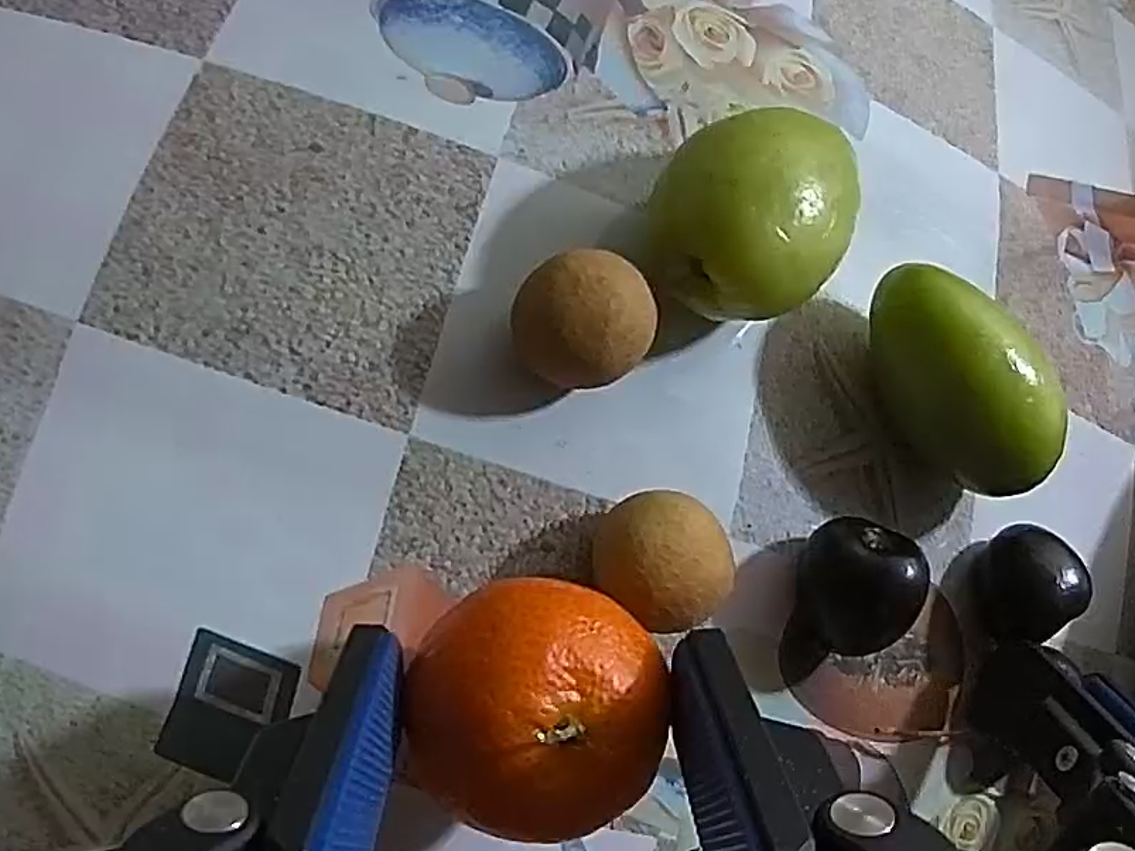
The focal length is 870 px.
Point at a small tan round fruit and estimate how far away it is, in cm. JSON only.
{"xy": [656, 550], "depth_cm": 14.5}
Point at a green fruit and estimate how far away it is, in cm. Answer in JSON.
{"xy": [971, 390], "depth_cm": 16.1}
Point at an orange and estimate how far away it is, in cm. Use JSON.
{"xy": [539, 691], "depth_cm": 11.1}
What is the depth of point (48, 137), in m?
0.15
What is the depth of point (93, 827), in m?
0.13
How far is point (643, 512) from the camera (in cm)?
14.9
